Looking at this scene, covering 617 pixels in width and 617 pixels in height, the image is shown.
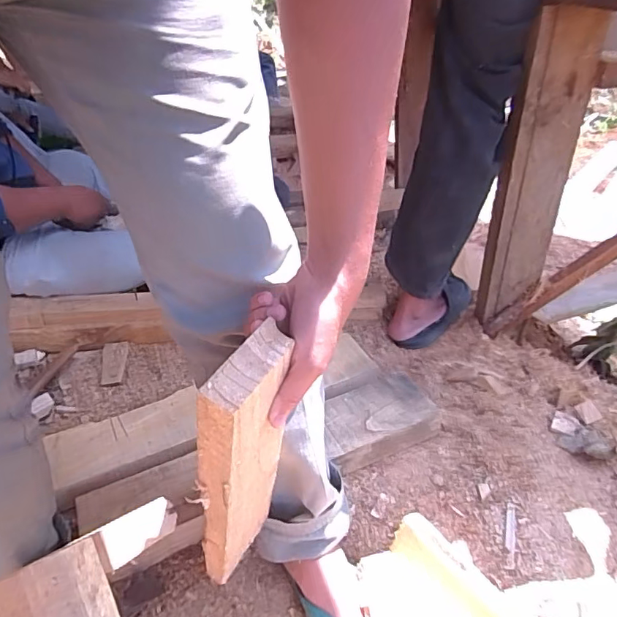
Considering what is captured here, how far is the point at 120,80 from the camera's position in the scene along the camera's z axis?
375mm

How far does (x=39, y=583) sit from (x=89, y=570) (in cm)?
3.9

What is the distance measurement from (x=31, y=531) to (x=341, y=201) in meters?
0.509

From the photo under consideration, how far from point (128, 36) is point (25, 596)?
0.417 m

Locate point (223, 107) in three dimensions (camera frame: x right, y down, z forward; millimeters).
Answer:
(-68, -160, 395)

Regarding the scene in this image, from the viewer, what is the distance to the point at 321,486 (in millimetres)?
558

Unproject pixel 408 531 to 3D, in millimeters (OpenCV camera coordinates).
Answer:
(131, 291, 650)

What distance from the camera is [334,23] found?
1.055 feet

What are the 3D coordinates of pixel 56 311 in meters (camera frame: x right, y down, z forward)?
(-0.539, 0.005, 1.063)

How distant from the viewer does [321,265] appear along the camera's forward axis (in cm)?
38.9

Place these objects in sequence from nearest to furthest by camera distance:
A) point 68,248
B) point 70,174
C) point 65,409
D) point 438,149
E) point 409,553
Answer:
point 409,553
point 438,149
point 65,409
point 68,248
point 70,174

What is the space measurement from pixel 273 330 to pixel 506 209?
69.6cm

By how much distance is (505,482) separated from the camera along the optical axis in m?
0.763

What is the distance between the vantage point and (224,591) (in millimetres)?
666

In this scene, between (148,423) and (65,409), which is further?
(65,409)

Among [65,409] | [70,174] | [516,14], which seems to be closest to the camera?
[516,14]

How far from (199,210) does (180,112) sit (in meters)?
0.076

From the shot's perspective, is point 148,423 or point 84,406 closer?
point 148,423

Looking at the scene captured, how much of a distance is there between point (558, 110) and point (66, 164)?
140.5cm

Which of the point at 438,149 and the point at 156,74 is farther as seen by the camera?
the point at 438,149

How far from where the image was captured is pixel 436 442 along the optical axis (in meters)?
0.829

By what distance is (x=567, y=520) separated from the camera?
0.722 metres

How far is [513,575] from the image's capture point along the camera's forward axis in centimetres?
65.8
